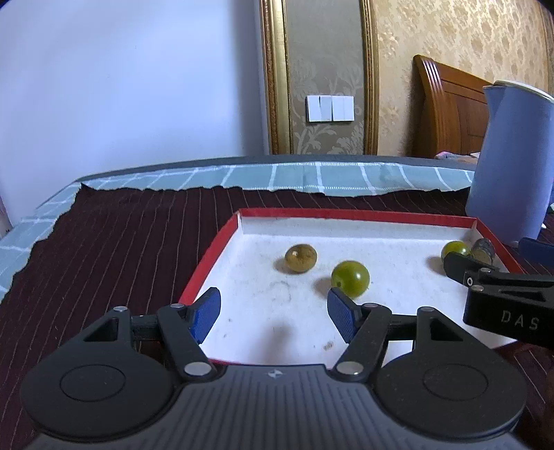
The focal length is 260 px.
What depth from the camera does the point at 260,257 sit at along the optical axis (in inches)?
10.89

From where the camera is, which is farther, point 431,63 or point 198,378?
point 431,63

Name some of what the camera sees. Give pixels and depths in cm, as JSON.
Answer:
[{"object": "red-rimmed tray", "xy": [221, 238], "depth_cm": 26.0}]

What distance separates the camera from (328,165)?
1.698 feet

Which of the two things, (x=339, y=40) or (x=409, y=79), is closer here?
(x=339, y=40)

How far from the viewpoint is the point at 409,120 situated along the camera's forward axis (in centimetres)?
91.7

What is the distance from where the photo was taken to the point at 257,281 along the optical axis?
24.7 centimetres

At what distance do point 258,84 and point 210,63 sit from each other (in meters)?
0.181

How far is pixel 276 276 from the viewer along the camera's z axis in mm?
252

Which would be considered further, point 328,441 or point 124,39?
point 124,39

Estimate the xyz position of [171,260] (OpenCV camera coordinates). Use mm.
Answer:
(-119, 35, 286)

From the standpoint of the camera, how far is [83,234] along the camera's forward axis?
1.126 feet

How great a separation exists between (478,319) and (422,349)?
7.7 cm

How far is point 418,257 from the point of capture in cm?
25.9

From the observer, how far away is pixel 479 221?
256 millimetres

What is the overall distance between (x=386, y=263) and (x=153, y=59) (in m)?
0.902

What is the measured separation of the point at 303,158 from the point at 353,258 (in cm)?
37.4

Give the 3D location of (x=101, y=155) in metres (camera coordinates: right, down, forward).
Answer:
(-0.639, -0.277, 0.777)
